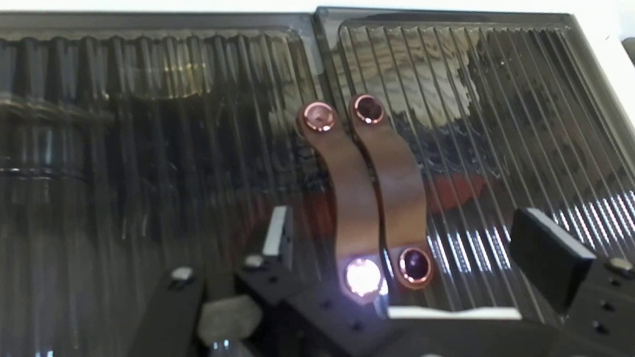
Which is farther away in this picture, the spot at pixel (572, 342) or the handles @ (356, 197)? Answer in a sentence.
Answer:
In this photo, of the spot at pixel (572, 342) and the handles @ (356, 197), the more distant one is the handles @ (356, 197).
How far from the camera would you say the spot at pixel (467, 25) is? Answer in a sentence.
Answer:
The photo places the spot at pixel (467, 25) at a depth of 258 mm.
How far back from the spot at pixel (482, 335) is the spot at pixel (482, 11) along the optical axis? Answer in a sentence.
Answer:
Along the depth axis, the spot at pixel (482, 11) lies beyond the spot at pixel (482, 335) by 167 mm.
Depth-wise, which is further back, the spot at pixel (409, 193) or the spot at pixel (196, 319)? Answer in a sentence.
Answer:
In this photo, of the spot at pixel (409, 193) and the spot at pixel (196, 319), the more distant one is the spot at pixel (409, 193).
Where along the depth axis is the spot at pixel (439, 325), counting from the camera? Answer in a sentence.
Answer:
The spot at pixel (439, 325) is at a depth of 93 mm.
If you measured straight from the spot at pixel (439, 325) to the handles @ (356, 197) with a ruler, what would you get? Answer in a sentence.
Answer:
The distance from the spot at pixel (439, 325) to the handles @ (356, 197) is 90 mm.
